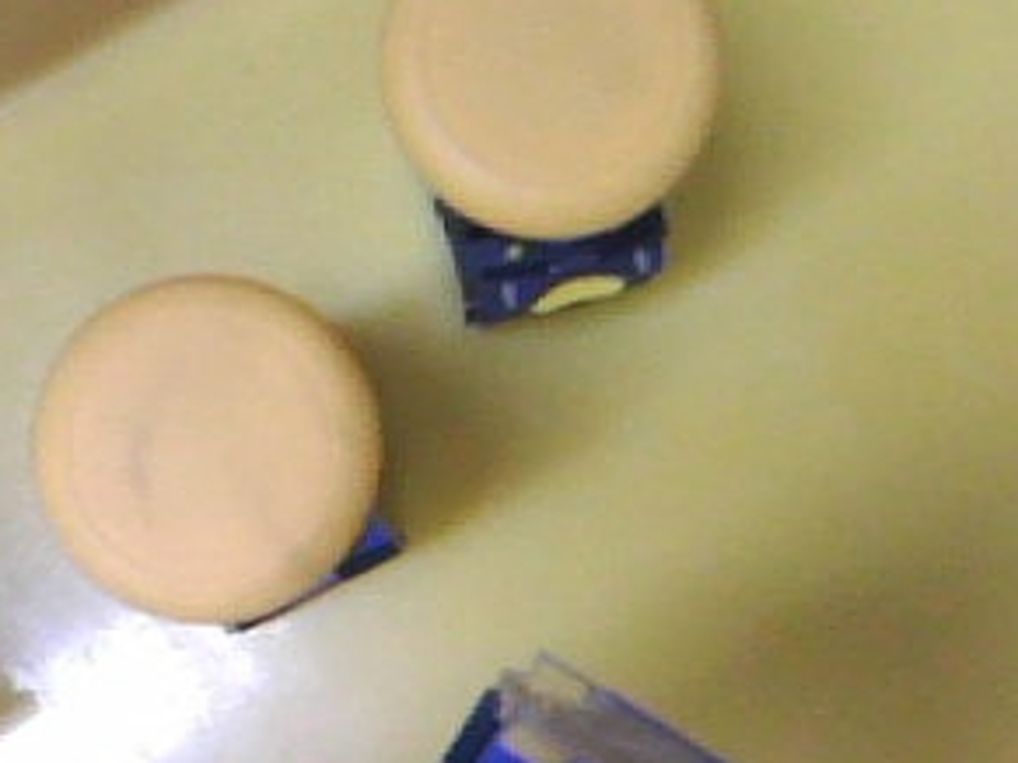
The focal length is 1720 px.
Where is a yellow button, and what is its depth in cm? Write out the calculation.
Position in the image: (547, 47)
Endpoints: (385, 90), (716, 35)
Apparent span = √((716 − 385)² + (90 − 35)²) = 336 px
Actual span ≈ 3.8 cm
Distance = focal length × actual span ÷ apparent span = 1720 × 3.8 ÷ 336 = 19.5 cm
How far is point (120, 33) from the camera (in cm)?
26.5
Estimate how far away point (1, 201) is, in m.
0.265
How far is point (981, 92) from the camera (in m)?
0.270
